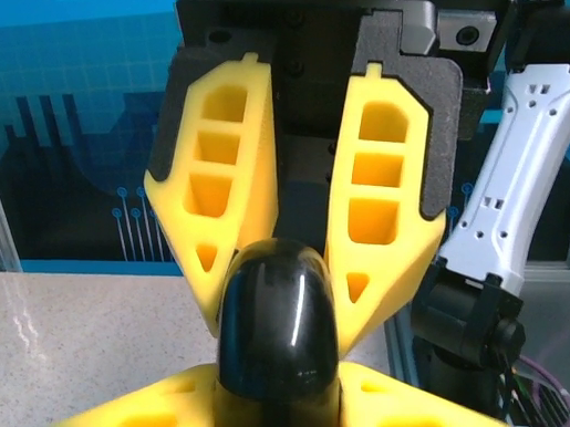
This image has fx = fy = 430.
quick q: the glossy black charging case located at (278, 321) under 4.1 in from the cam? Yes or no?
yes
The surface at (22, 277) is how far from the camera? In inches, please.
Around 29.3 in.
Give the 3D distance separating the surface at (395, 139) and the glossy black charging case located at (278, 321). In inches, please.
Straight line: 2.4 in.
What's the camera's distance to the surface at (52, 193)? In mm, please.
Somewhere near 770 mm.
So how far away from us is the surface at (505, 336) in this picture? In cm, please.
About 34.7 cm from the camera.
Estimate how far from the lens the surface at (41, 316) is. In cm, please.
It's about 61.9 cm away.
